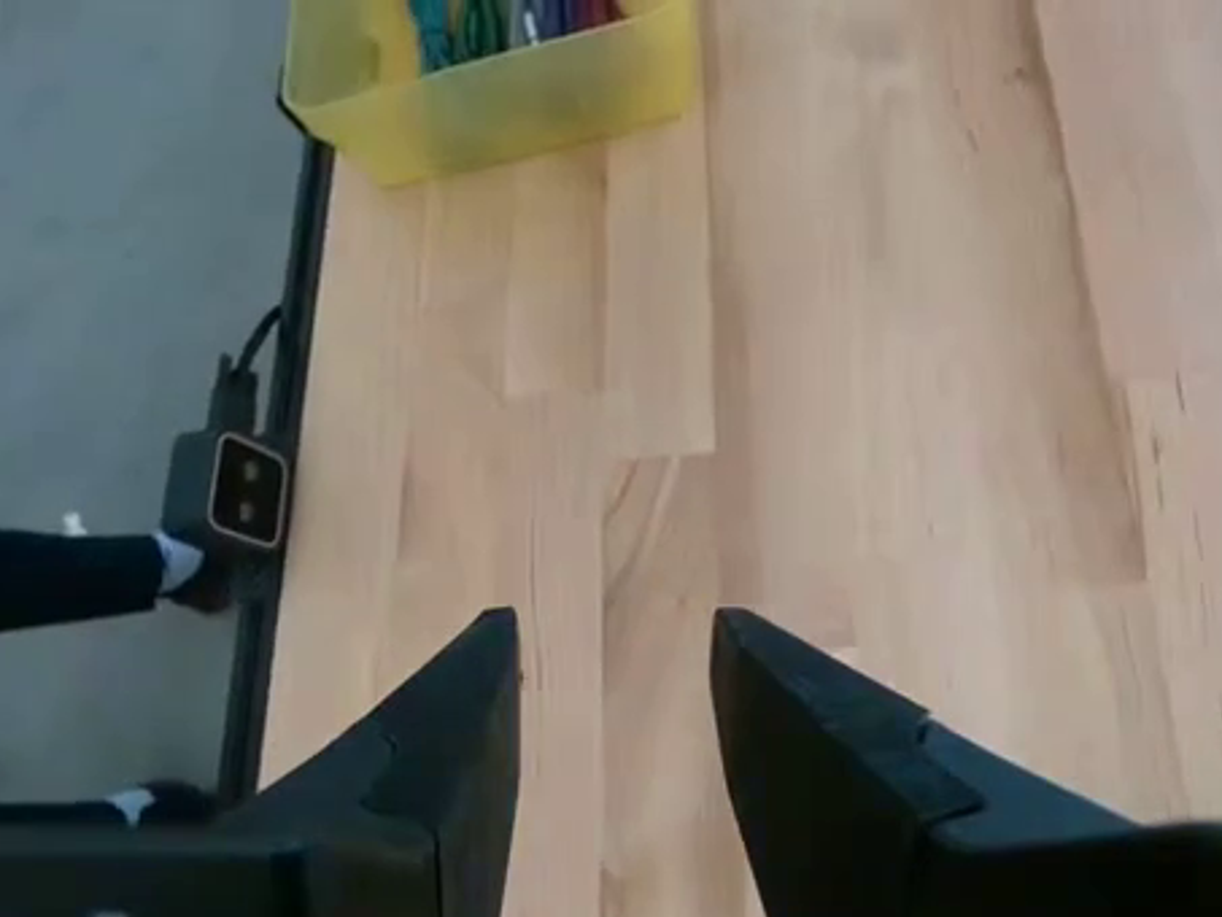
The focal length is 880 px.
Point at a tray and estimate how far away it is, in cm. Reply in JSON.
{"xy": [470, 122], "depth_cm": 40.1}
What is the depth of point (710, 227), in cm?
38.1
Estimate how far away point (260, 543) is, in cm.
38.1
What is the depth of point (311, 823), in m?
0.057
